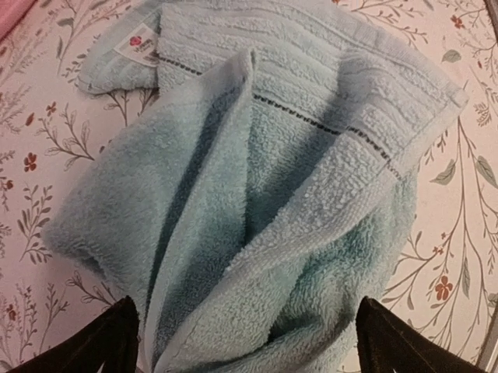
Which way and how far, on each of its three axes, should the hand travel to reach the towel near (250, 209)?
Right 0.1 cm / up 2.1 cm / forward 4.6 cm

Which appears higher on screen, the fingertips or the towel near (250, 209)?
The towel near (250, 209)

